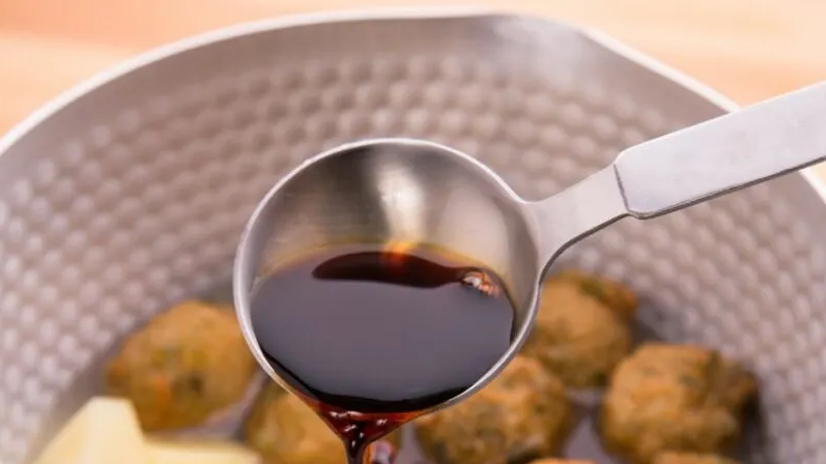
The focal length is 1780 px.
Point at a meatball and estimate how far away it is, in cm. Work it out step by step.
Pixel: (673, 402)
Opposite edges: (600, 422), (755, 383)
Span in pixels = √((755 - 600)² + (422 - 383)²) = 160 px
Physical span ≈ 2.9 cm
Depth = focal length · physical span / span in pixels = 1780 · 2.9 / 160 = 32.3 cm
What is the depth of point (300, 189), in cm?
29.4
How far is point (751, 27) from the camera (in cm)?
41.7
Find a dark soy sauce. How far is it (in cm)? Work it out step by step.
Pixel: (380, 338)
Opposite edges: (263, 352), (514, 318)
Span in pixels = √((514 - 263)² + (352 - 318)²) = 253 px
Physical span ≈ 4.0 cm
Depth = focal length · physical span / span in pixels = 1780 · 4.0 / 253 = 28.1 cm
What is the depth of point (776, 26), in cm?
41.8
